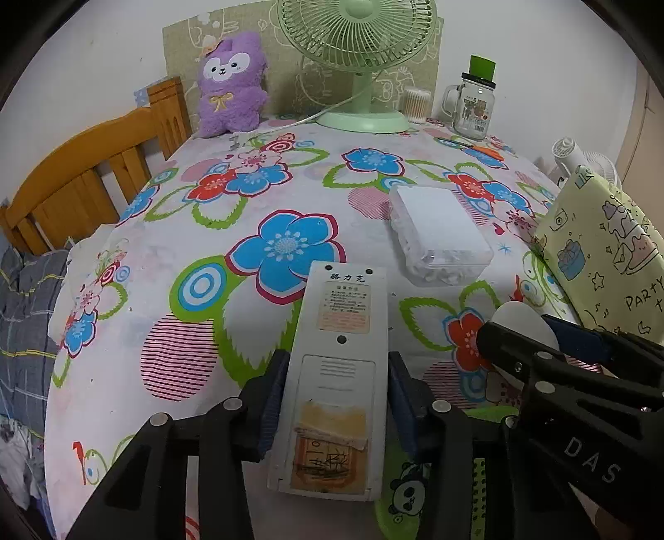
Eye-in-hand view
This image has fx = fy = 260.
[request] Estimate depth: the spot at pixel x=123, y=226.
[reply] 20.8 centimeters.
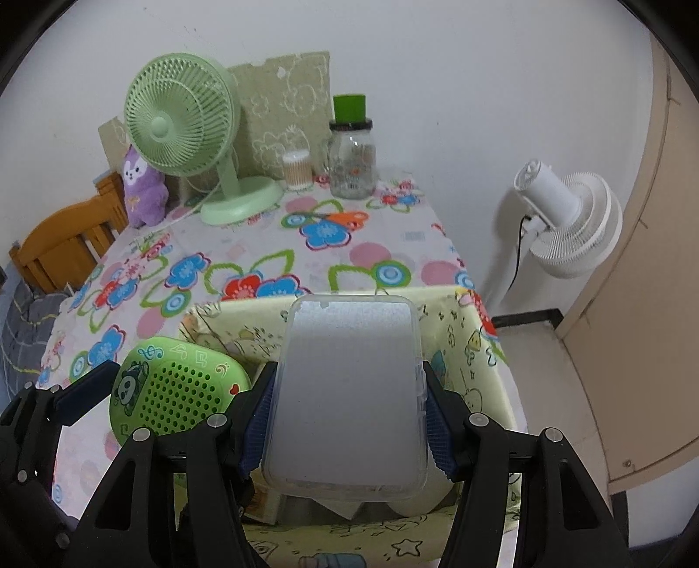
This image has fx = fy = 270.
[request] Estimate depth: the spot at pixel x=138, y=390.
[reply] 10.6 centimeters.
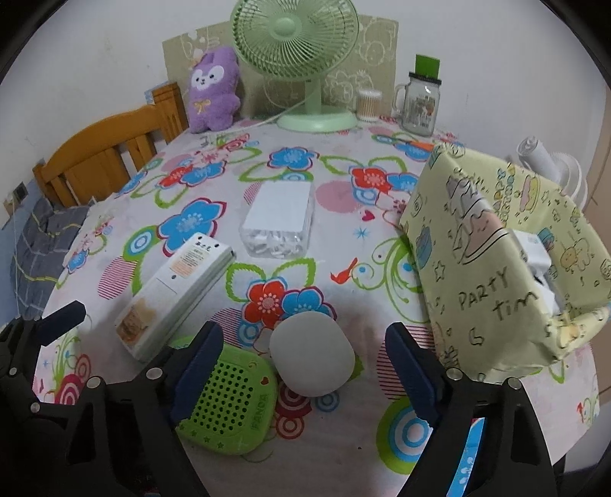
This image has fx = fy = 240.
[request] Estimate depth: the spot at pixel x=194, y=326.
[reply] 16.2 centimeters.
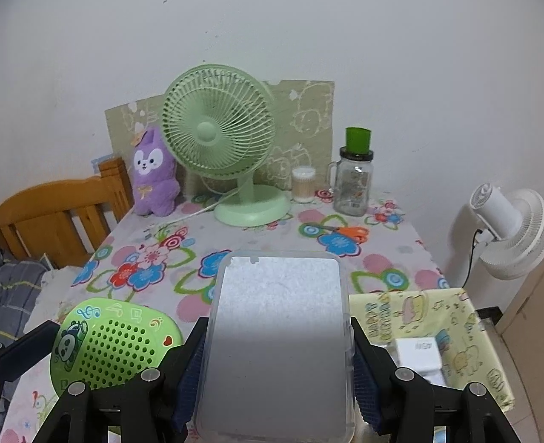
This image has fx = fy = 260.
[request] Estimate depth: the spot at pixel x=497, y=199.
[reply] 48.9 centimeters.
